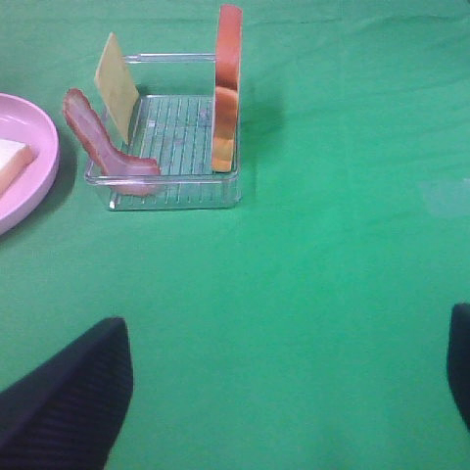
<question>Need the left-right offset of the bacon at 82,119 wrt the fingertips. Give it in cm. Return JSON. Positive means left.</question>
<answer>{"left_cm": 15.9}</answer>
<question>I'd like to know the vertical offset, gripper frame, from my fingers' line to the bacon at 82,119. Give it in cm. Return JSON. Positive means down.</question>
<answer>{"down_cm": -0.2}</answer>
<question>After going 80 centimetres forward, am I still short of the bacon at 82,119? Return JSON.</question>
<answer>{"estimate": false}</answer>
